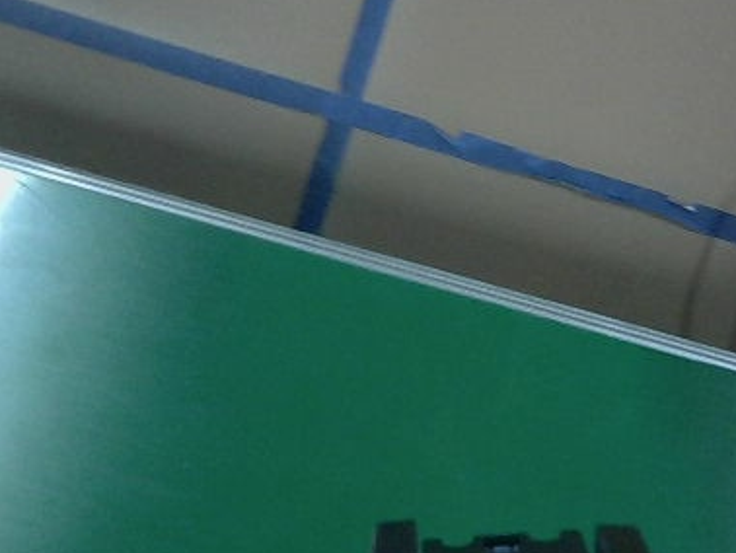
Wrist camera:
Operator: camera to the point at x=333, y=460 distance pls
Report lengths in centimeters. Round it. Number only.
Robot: 27
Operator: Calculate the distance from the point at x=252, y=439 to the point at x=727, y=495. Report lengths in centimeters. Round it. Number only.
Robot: 14
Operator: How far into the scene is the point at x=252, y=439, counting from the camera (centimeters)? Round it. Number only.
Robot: 27
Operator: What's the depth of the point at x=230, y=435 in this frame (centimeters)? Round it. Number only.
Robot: 27
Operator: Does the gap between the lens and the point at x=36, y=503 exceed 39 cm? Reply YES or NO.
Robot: NO
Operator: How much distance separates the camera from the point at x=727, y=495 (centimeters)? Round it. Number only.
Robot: 27
